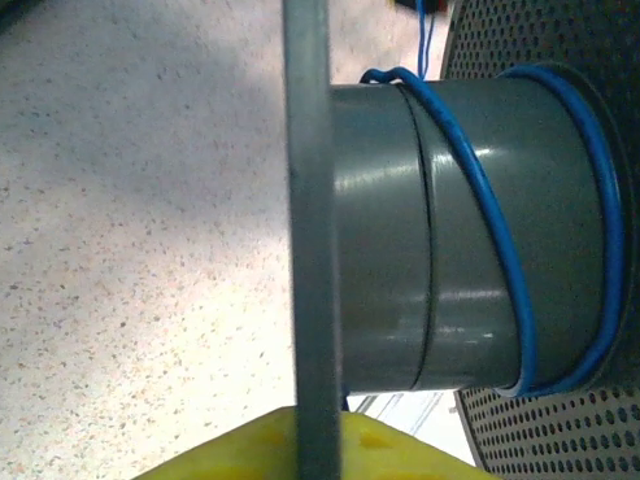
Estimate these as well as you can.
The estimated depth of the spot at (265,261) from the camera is 425 mm.
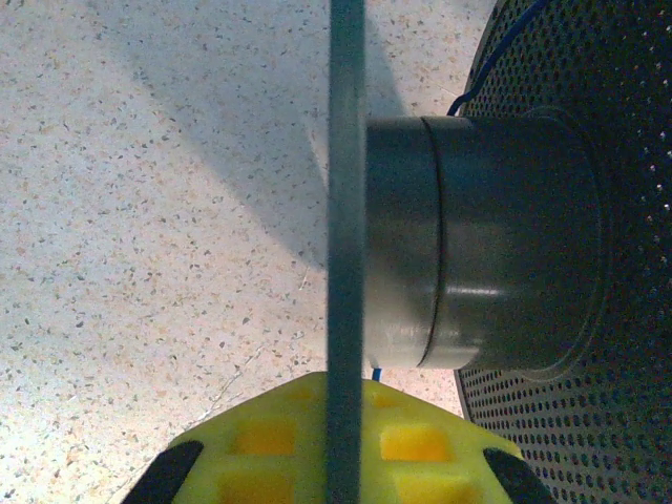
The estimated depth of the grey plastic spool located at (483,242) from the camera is 99 mm.
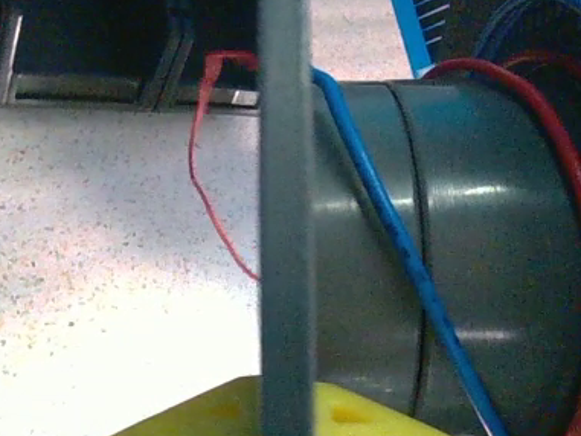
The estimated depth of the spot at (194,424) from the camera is 77 mm.
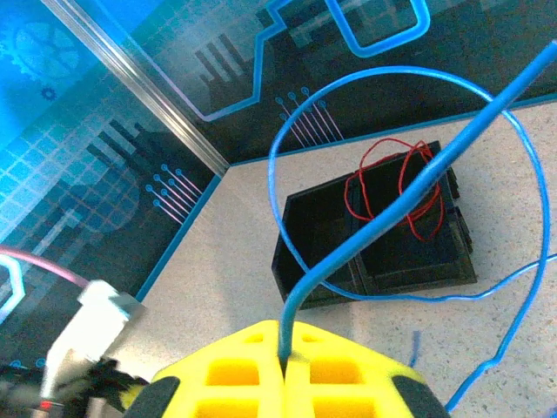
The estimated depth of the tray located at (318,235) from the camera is 569 mm.
